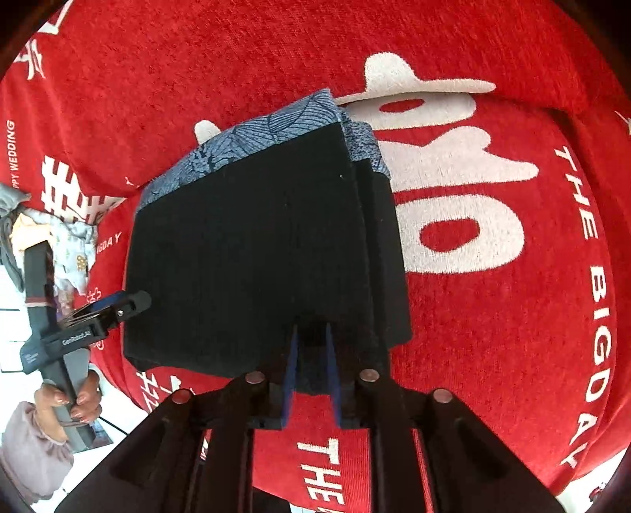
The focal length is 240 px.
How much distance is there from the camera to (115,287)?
1.432 feet

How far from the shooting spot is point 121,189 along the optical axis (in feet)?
1.277

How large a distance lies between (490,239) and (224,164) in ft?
0.715

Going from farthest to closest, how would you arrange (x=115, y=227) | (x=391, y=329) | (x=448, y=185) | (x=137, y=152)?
(x=115, y=227), (x=137, y=152), (x=448, y=185), (x=391, y=329)

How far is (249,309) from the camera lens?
0.502 feet

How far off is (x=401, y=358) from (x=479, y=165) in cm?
16.5

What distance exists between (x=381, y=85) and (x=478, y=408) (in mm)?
268

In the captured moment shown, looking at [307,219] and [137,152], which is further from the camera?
[137,152]

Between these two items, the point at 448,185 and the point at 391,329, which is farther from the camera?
the point at 448,185

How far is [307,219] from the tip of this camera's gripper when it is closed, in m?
0.069

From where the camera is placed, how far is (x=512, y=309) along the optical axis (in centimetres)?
12.4

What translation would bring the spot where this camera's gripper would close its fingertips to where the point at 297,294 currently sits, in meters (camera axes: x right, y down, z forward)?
(-0.008, -0.022, 0.012)

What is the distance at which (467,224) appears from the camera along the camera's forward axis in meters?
0.147

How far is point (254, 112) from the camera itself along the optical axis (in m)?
0.205

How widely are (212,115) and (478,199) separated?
0.268 meters

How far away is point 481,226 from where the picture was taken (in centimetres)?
14.2

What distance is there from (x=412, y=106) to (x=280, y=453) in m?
0.366

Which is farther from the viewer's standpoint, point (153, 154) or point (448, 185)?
point (153, 154)

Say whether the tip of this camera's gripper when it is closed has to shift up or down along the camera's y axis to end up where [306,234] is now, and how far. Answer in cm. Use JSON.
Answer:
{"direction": "up", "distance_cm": 5.7}

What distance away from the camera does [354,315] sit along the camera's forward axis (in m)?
0.125

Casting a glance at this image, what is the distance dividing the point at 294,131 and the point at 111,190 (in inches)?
20.28

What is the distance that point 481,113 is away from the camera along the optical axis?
0.149 m

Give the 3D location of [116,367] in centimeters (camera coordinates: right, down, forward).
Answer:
(-47.2, 24.1, 41.5)

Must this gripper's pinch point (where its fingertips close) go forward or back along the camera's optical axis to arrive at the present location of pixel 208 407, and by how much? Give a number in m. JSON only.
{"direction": "back", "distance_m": 0.062}

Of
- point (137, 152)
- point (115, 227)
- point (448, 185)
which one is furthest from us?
point (115, 227)

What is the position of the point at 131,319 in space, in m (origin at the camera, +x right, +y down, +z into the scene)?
(-0.199, 0.057, 0.213)

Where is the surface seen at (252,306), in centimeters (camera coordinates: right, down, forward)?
(-3.7, 2.5, 15.3)
